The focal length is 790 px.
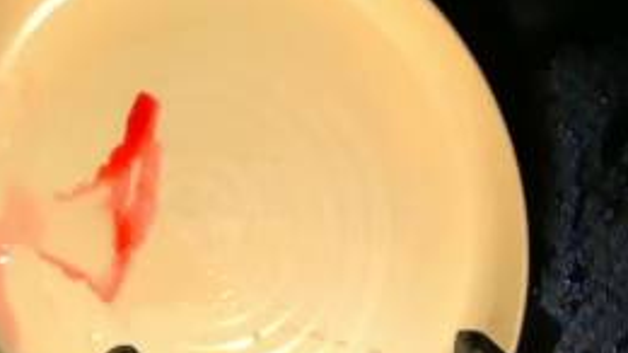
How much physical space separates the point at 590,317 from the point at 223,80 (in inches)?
4.52

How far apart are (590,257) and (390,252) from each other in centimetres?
5.0

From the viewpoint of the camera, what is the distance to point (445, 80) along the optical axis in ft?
0.653

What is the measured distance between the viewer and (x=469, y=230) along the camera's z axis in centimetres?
20.4

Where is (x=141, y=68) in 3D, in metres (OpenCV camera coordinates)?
(-0.051, -0.031, 0.225)

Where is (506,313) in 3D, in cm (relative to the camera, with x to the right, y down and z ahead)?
(4.7, 3.3, 19.7)

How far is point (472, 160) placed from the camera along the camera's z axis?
20.1 cm

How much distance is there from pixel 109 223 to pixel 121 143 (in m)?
0.025

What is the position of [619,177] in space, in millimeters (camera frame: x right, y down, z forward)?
(75, 0, 198)

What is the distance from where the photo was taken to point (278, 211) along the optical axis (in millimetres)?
220

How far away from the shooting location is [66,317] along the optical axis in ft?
0.796

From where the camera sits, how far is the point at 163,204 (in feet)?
0.752

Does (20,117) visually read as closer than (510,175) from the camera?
No

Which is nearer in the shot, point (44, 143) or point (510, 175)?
point (510, 175)

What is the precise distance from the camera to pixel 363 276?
0.215 metres

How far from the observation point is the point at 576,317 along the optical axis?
0.205 metres

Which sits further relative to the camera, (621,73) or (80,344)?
(80,344)

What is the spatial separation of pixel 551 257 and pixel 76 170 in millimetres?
138

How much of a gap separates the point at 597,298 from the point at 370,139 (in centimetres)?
7.0

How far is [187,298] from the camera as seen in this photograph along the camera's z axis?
23.1 centimetres

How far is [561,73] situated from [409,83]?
0.124ft
